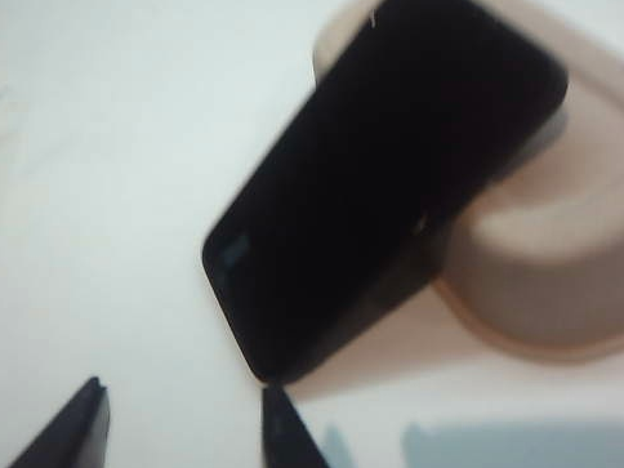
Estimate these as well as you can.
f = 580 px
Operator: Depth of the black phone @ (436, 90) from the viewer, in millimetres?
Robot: 193 millimetres
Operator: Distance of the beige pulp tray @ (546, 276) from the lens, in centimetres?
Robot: 18.0 centimetres
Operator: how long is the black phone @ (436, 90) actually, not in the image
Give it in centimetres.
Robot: 16.0 centimetres
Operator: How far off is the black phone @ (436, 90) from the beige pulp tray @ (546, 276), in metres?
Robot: 0.067 metres
